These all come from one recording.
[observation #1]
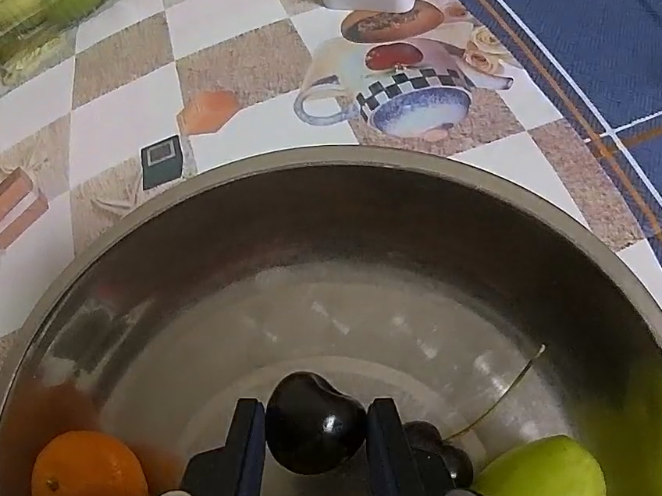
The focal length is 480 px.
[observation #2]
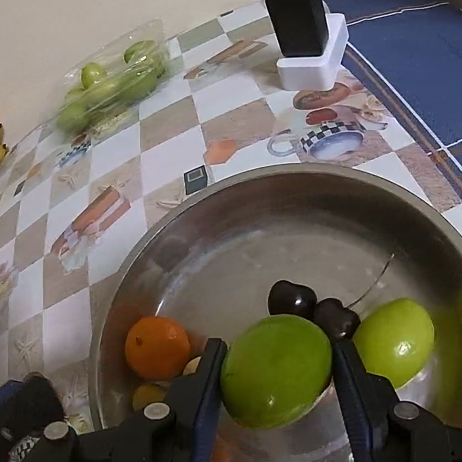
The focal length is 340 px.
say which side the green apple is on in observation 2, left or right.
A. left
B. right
A
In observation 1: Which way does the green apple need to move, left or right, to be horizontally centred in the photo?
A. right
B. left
B
